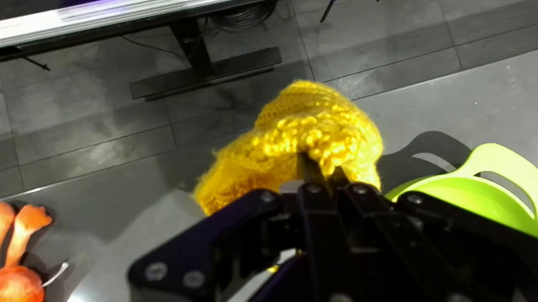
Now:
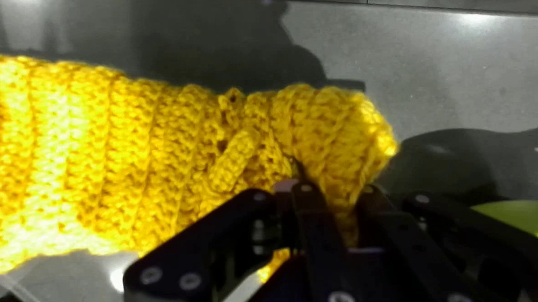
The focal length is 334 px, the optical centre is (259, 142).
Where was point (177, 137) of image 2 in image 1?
hidden
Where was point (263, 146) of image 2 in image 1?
hidden
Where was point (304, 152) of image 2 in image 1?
moved
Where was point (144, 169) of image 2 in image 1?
hidden
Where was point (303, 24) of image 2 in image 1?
hidden
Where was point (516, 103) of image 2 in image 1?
[391, 138]
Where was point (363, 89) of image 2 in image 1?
hidden
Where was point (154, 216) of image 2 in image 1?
hidden
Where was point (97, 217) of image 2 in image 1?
hidden
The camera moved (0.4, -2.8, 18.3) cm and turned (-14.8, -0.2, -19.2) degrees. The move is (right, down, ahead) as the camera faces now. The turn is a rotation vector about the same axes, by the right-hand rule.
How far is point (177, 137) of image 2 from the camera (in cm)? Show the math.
Match in image 1: hidden, so can't triangulate
Estimated depth ≈ 16.8 cm
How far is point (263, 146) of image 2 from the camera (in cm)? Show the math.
Match in image 1: hidden, so can't triangulate
Estimated depth ≈ 16.3 cm
